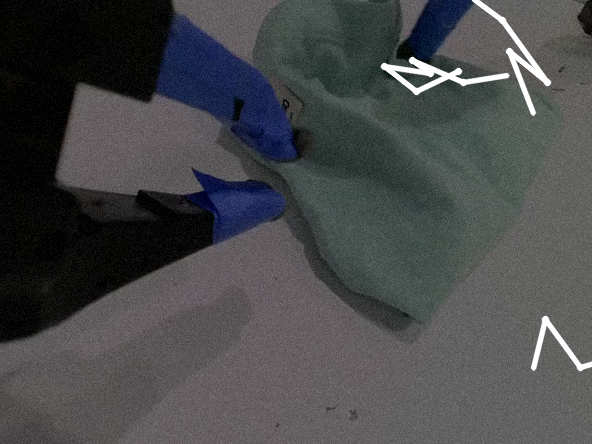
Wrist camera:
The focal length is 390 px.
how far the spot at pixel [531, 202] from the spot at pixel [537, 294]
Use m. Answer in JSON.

{"value_m": 0.053}

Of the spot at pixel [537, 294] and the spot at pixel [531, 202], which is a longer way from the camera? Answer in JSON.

{"value": "spot at pixel [531, 202]"}

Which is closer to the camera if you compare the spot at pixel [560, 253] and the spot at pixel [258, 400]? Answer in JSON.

{"value": "spot at pixel [258, 400]"}

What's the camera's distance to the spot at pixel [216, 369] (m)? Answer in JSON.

{"value_m": 0.122}

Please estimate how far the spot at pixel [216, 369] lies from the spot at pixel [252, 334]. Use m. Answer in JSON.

{"value_m": 0.015}

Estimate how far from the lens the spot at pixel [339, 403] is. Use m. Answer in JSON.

{"value_m": 0.119}

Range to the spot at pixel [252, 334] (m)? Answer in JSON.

{"value_m": 0.131}

